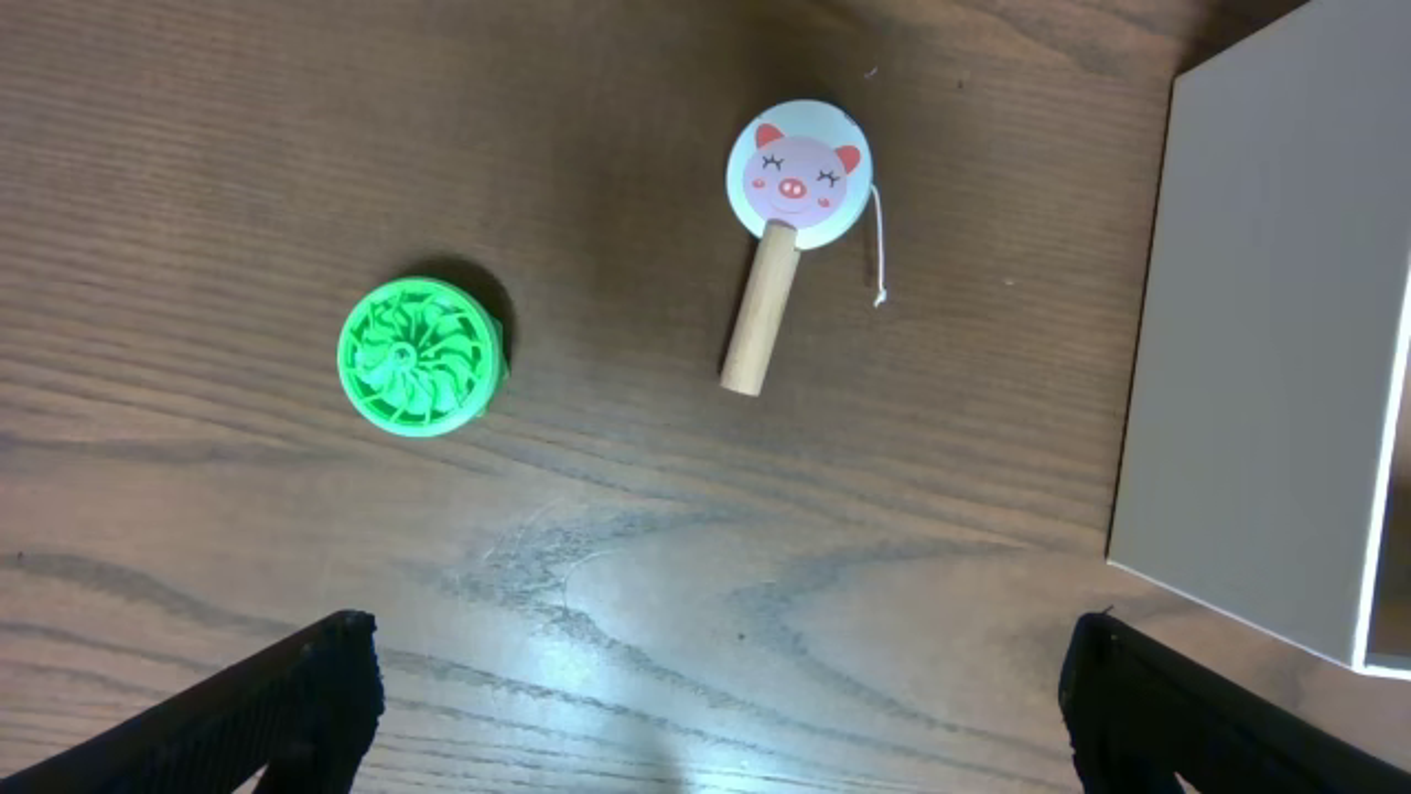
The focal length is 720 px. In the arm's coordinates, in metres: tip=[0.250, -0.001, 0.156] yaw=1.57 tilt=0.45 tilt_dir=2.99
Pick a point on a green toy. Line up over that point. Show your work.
Green toy: pixel (424, 367)
Going straight down, the gripper lands at: (673, 484)
Offset right in the image ≈ -0.081 m
Offset up in the image ≈ 0.041 m
Image right, in the arm's axes = (cos(yaw), sin(yaw)) = (cos(1.57), sin(1.57)) = (0.001, 1.000)
Image up, in the arm's axes = (-sin(yaw), cos(yaw)) = (-1.000, 0.001)
Move = offset right × image right + offset up × image up = -0.081 × (0.001, 1.000) + 0.041 × (-1.000, 0.001) = (-0.041, -0.081) m
Goal = tip + move = (0.250, -0.001) + (-0.041, -0.081) = (0.209, -0.082) m
Distance to move = √((-0.041)² + (-0.081)²) = 0.091 m
Already lined up (within 0.02 m)? 0.091 ≥ 0.02, so no
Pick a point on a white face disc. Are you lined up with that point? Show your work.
White face disc: pixel (801, 155)
Going straight down, the gripper lands at: (673, 484)
Offset right in the image ≈ 0.041 m
Offset up in the image ≈ 0.114 m
Image right, in the arm's axes = (cos(yaw), sin(yaw)) = (cos(1.57), sin(1.57)) = (0.001, 1.000)
Image up, in the arm's axes = (-sin(yaw), cos(yaw)) = (-1.000, 0.001)
Move = offset right × image right + offset up × image up = 0.041 × (0.001, 1.000) + 0.114 × (-1.000, 0.001) = (-0.114, 0.041) m
Goal = tip + move = (0.250, -0.001) + (-0.114, 0.041) = (0.136, 0.040) m
Distance to move = √((-0.114)² + 0.041²) = 0.121 m
Lined up (within 0.02 m)? 0.121 ≥ 0.02, so no
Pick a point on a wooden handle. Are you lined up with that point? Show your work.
Wooden handle: pixel (777, 254)
Going straight down, the gripper lands at: (673, 484)
Offset right in the image ≈ 0.034 m
Offset up in the image ≈ 0.081 m
Image right, in the arm's axes = (cos(yaw), sin(yaw)) = (cos(1.57), sin(1.57)) = (0.001, 1.000)
Image up, in the arm's axes = (-sin(yaw), cos(yaw)) = (-1.000, 0.001)
Move = offset right × image right + offset up × image up = 0.034 × (0.001, 1.000) + 0.081 × (-1.000, 0.001) = (-0.081, 0.034) m
Goal = tip + move = (0.250, -0.001) + (-0.081, 0.034) = (0.169, 0.033) m
Distance to move = √((-0.081)² + 0.034²) = 0.088 m
Lined up (within 0.02 m)? 0.088 ≥ 0.02, so no
